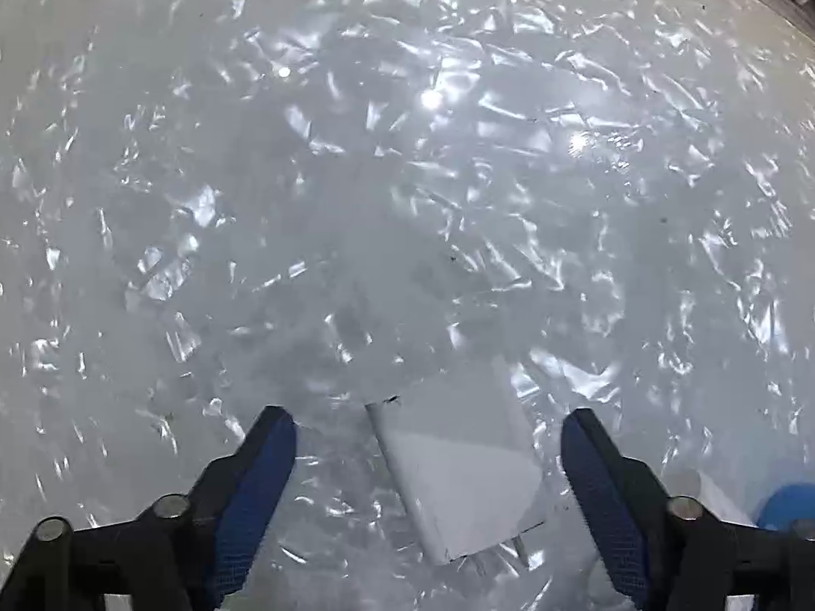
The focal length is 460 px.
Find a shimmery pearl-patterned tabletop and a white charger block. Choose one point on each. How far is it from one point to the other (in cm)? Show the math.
Shimmery pearl-patterned tabletop: at (371, 136), depth ~ 14.7 cm
White charger block: at (468, 473), depth ~ 10.8 cm
Offset in the image plane ~ 10.2 cm
Depth offset = 14.7 - 10.8 = 3.9 cm
Total distance = sqrt(offset in the image plane**2 + depth offset**2) = sqrt(10.2**2 + 3.9**2) = 10.9 cm
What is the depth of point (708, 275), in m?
0.156
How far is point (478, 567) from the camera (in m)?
0.128
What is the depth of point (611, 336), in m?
0.147
